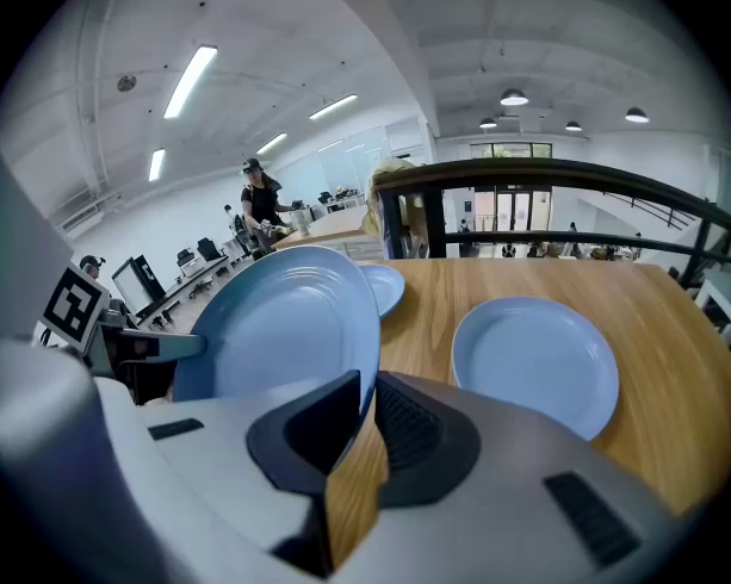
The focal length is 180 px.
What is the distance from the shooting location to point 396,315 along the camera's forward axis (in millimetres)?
354

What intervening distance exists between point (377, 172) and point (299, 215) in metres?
0.855

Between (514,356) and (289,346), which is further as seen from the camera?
(514,356)

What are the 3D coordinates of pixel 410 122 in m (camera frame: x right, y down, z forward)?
(1.070, -4.070, 3.186)

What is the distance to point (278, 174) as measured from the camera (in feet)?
15.755

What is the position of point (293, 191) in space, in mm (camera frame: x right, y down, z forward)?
(-2312, -3208, 5034)

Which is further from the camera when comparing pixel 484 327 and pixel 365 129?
pixel 365 129

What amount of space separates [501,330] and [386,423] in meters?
0.261

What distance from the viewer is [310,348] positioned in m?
0.154

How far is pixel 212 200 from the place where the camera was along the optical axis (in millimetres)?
3601

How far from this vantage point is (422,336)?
295mm

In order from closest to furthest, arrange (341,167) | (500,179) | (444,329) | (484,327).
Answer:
(484,327) → (444,329) → (500,179) → (341,167)

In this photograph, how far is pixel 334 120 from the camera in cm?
341.3

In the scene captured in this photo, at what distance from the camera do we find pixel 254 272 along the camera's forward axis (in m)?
0.201

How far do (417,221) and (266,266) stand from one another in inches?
24.72

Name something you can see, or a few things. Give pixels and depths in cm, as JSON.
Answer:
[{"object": "held plate", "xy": [286, 324], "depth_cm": 17.2}]

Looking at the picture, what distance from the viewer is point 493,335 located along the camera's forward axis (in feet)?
0.805

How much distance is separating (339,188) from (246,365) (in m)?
4.731
